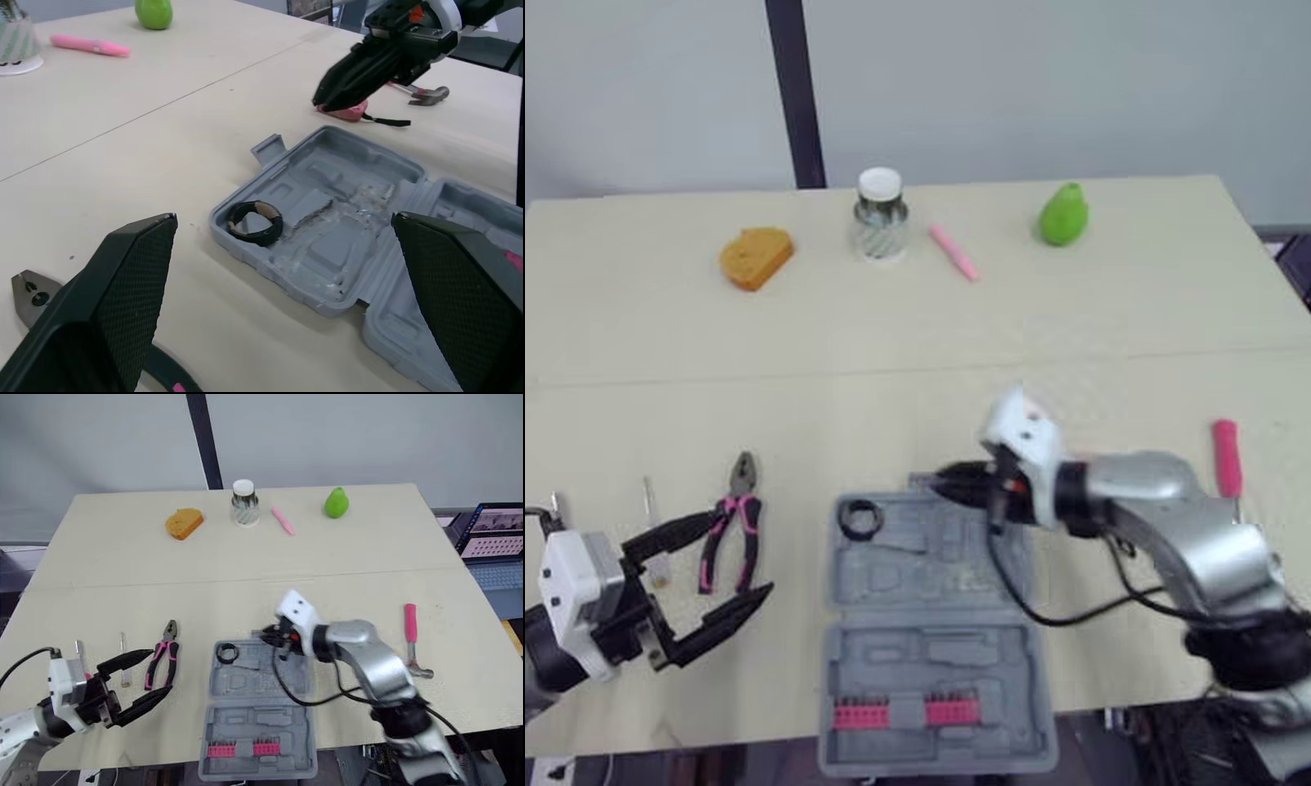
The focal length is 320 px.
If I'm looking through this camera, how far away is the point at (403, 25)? ~0.243m
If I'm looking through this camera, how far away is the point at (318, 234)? ~0.257m
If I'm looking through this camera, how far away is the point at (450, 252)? ~0.073m
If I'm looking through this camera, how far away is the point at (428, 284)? ~0.084m
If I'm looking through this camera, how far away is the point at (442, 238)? ~0.076m
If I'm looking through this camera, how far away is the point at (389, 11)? ~0.253m
